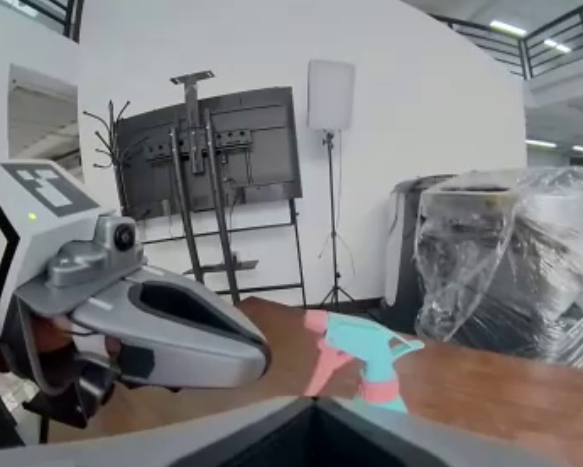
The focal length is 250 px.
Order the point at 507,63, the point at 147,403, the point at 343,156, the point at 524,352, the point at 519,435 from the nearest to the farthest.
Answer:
the point at 519,435
the point at 147,403
the point at 524,352
the point at 343,156
the point at 507,63

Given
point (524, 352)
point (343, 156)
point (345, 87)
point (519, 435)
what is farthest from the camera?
point (343, 156)

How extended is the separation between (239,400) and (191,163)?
1.362 metres

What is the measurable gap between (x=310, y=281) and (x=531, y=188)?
1.471 m

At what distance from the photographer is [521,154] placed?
5.822 ft

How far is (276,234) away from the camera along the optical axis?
169.1cm

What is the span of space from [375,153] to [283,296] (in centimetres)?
117.7

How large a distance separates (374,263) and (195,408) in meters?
1.611

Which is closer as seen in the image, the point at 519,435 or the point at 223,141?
the point at 519,435

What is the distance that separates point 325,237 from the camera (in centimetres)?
169.4

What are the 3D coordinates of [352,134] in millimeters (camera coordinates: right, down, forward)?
(389, -658, 1626)

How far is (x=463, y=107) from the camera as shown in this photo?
1.684 metres

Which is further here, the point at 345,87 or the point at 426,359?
the point at 345,87

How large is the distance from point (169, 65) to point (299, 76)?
86.2 centimetres

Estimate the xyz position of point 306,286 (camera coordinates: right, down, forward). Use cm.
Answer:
(10.3, 36.9, 174.6)

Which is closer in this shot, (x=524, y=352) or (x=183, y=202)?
(x=524, y=352)

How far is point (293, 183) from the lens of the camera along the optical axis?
153.0cm

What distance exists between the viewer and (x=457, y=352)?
1.181 ft

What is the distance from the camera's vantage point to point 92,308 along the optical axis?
105mm

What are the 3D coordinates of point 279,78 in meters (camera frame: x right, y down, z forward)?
(-0.089, -0.996, 1.557)

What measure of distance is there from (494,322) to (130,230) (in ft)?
2.248

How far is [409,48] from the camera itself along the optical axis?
5.279 feet

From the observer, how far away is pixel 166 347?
99mm
